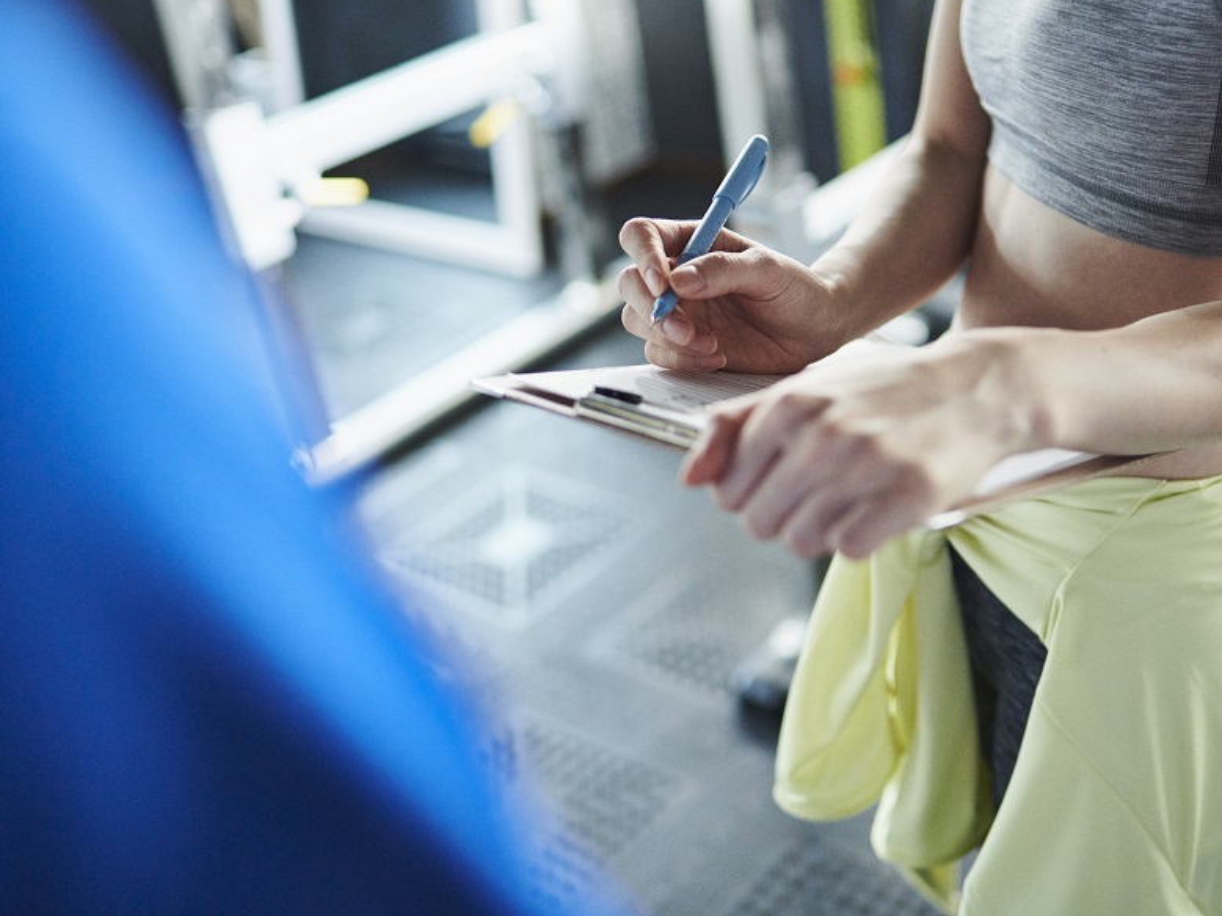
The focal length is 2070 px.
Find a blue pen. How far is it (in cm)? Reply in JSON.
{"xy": [719, 212], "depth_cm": 121.3}
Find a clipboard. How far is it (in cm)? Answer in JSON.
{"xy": [697, 391], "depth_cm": 112.9}
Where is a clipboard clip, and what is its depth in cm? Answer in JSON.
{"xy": [639, 414], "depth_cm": 105.1}
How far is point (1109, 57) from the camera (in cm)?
111.5
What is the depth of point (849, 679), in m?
1.42
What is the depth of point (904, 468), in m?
0.89
